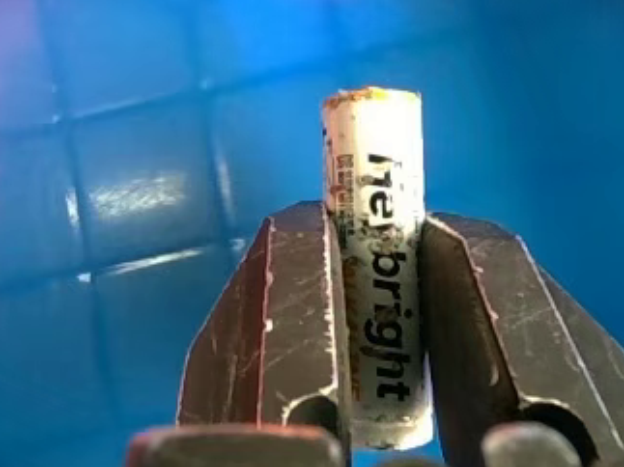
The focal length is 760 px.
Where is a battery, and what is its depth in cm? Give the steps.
Position in the image: (371, 124)
Edges: (370, 87), (382, 446)
Size in the image = √((382 − 370)² + (446 − 87)²) = 359 px
Actual size ≈ 4.7 cm
Depth = focal length × actual size ÷ size in the image = 760 × 4.7 ÷ 359 = 9.9 cm
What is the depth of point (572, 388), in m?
0.067
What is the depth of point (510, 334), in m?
0.072
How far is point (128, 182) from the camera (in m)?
0.123
